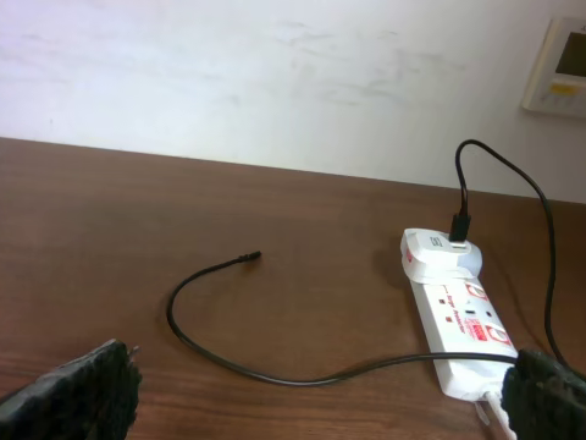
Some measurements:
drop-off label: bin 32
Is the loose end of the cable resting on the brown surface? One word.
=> Yes
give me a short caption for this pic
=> Black cable plugged in at a power strip
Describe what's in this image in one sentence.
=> A white power strip with a white plug adapter sits on a brown wooden surface, with a black cable running from the adapter and across the surface, and dark gripper fingers at the bottom edges.
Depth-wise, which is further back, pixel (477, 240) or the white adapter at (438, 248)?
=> Pixel (477, 240)
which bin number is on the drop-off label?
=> The drop-off label says bin 32.
